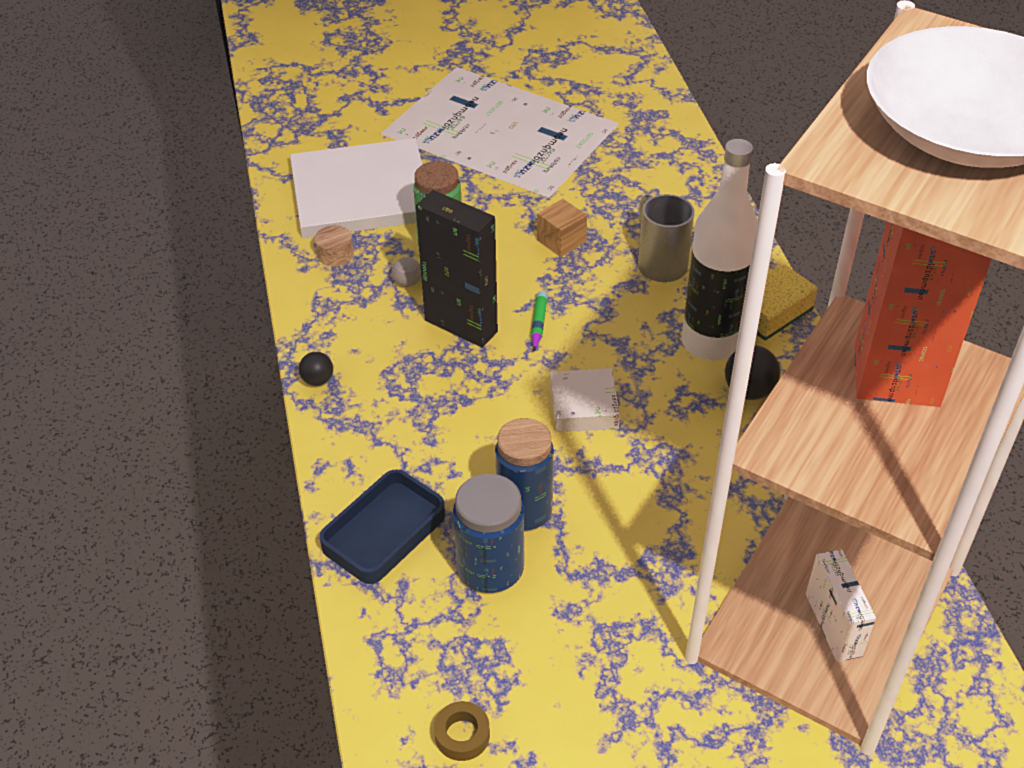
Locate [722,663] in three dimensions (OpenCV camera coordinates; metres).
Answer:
(0.215, 0.286, 1.333)

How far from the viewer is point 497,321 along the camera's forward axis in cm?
166.5

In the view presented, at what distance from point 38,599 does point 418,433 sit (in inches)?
50.07

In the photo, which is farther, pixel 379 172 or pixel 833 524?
pixel 379 172

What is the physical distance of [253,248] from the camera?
318.6 centimetres

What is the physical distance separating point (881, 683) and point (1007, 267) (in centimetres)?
205.7

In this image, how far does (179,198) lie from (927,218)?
2.735m

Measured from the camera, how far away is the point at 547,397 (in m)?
1.601

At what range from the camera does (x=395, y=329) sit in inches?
66.34

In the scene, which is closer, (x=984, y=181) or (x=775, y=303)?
(x=984, y=181)

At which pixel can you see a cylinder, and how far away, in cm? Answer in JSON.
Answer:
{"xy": [334, 245], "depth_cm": 175.2}

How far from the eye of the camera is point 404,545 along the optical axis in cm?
142.4

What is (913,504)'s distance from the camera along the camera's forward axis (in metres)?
1.081

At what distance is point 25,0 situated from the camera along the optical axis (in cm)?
398.6

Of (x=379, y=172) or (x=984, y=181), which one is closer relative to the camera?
(x=984, y=181)

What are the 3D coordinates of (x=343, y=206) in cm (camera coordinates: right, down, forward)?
(-23.6, -24.8, 182.4)

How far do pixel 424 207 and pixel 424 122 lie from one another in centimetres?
48.3

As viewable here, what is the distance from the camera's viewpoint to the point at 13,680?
237.3 centimetres
